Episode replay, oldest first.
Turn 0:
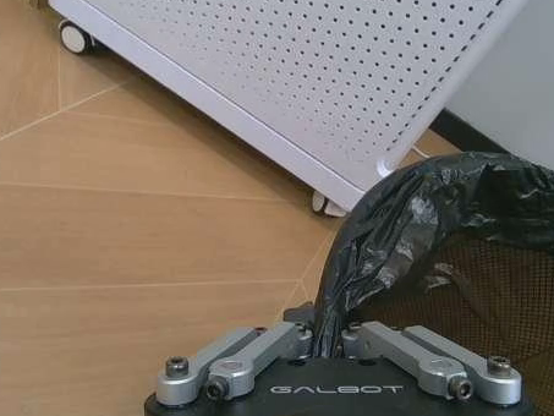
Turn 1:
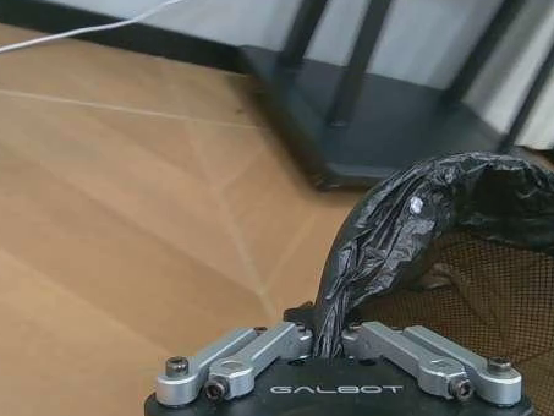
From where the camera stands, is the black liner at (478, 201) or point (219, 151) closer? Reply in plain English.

The nearer one is the black liner at (478, 201).

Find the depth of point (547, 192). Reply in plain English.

It's about 0.234 m away.

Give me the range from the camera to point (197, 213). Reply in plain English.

I'd say 0.667 m.

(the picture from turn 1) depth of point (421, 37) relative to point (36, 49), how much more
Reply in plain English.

Just about 0.377 m.

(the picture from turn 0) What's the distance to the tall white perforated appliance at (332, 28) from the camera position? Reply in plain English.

It's 0.554 m away.

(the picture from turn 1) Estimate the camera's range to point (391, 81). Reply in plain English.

Around 1.198 m.

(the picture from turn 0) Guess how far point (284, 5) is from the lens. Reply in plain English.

Depth: 0.564 m.

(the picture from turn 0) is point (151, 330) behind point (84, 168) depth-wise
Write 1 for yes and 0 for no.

0

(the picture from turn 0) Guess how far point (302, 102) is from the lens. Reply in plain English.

Around 0.620 m.

